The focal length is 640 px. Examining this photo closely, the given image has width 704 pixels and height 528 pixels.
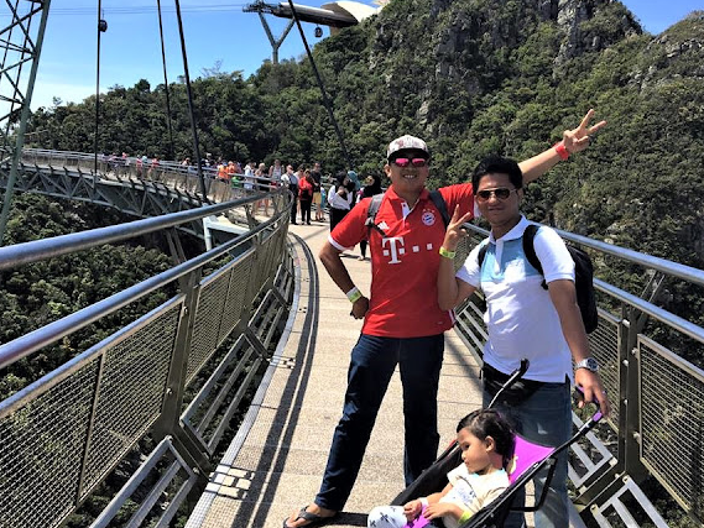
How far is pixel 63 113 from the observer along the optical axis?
251 feet

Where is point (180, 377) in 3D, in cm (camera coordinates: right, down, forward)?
(-86, 57, 324)

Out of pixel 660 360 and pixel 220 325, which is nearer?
pixel 660 360

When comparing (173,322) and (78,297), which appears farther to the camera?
(78,297)

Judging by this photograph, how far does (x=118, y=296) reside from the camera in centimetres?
229

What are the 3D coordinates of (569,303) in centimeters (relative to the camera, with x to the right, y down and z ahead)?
(71, 13, 210)

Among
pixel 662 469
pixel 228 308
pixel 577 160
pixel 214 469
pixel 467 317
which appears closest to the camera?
pixel 662 469

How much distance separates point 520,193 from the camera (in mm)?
2394

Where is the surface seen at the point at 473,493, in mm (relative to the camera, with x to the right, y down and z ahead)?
(400, 759, 2122)

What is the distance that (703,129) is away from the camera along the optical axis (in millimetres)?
51898

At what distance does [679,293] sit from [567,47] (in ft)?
153

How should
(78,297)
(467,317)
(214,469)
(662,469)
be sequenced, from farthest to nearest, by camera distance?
(78,297) → (467,317) → (214,469) → (662,469)

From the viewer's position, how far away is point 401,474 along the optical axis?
12.4 feet

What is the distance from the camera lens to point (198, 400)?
3.59 m

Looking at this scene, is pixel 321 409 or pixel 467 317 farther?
pixel 467 317

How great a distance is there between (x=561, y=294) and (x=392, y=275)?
94 centimetres

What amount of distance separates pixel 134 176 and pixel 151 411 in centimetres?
3272

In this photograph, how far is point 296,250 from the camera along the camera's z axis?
42.8 feet

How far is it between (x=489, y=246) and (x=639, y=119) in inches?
2270

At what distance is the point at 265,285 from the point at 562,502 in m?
5.36

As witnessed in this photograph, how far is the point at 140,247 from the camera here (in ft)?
150

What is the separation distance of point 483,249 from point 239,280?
2.58 metres

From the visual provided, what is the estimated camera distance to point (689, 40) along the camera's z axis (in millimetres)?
61785
